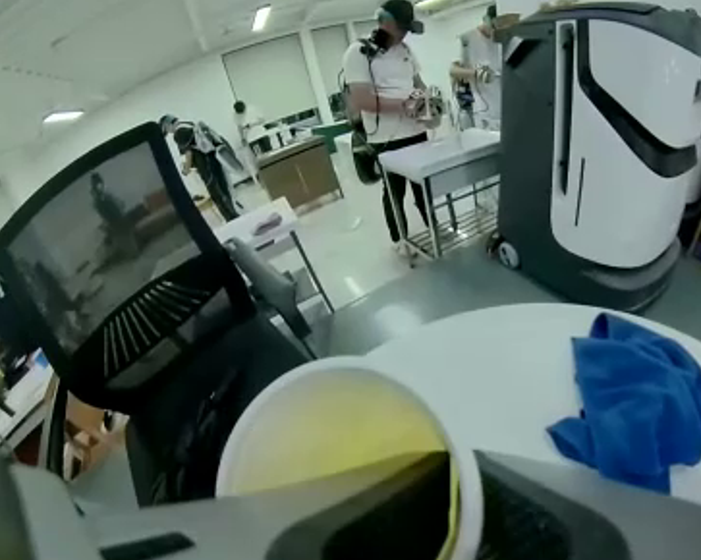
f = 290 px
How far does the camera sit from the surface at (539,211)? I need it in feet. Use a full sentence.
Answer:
The camera sees the surface at (539,211) at a depth of 3.0 ft.
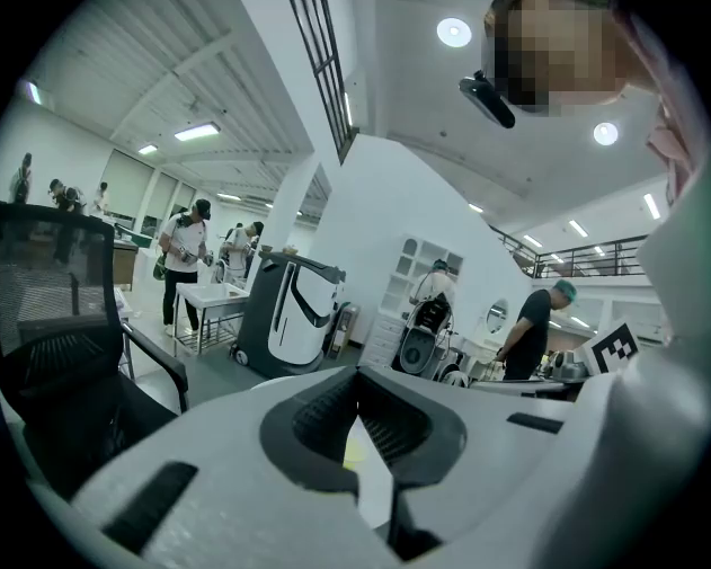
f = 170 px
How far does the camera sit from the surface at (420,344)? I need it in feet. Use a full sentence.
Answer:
The camera sees the surface at (420,344) at a depth of 5.3 ft.
